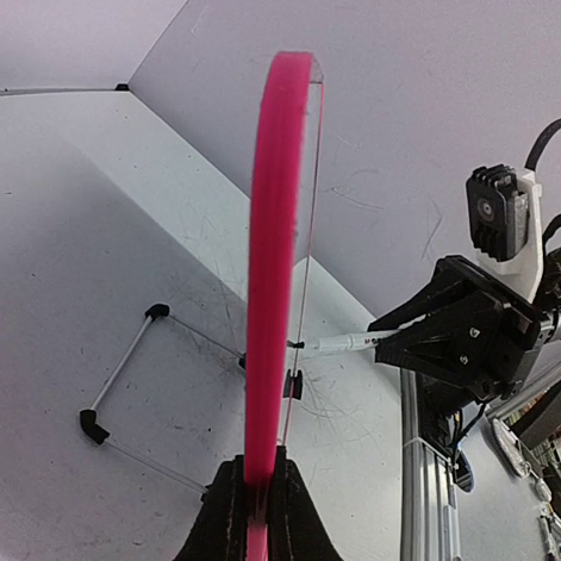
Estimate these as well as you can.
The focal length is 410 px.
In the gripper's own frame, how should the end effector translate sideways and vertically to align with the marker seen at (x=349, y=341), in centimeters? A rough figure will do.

The gripper should go 5 cm right and 5 cm down.

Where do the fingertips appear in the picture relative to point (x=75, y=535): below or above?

The fingertips appear above point (x=75, y=535) in the picture.

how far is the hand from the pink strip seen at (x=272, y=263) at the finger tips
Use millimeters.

It measures 62 mm.

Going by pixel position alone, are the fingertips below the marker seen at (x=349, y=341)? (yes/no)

Yes.

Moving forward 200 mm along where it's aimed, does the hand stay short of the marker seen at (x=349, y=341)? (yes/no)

no

